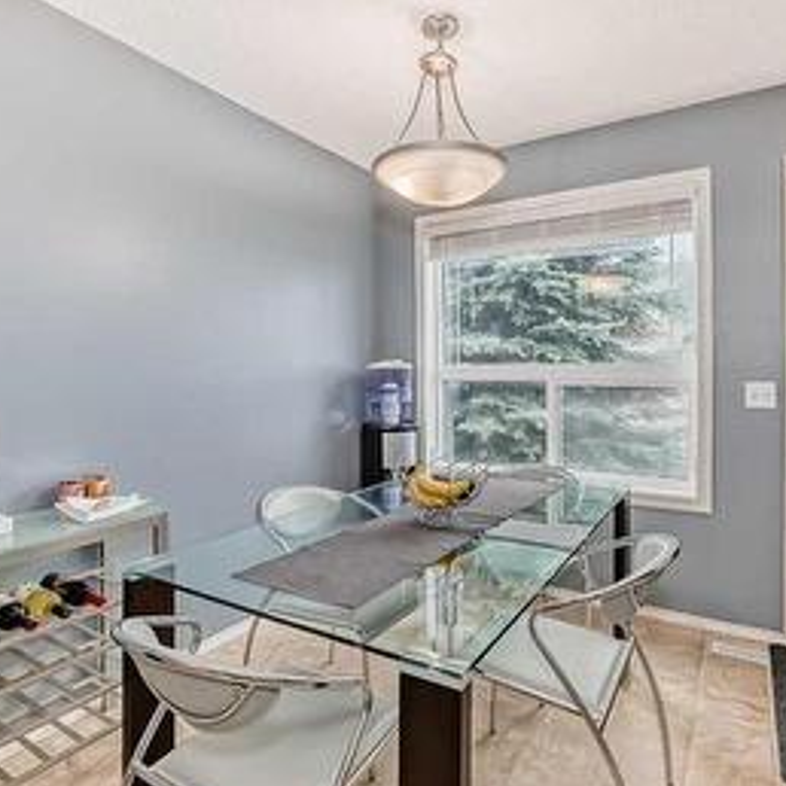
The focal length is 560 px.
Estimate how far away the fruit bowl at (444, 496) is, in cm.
176.6
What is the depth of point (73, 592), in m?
1.762
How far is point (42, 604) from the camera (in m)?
1.648
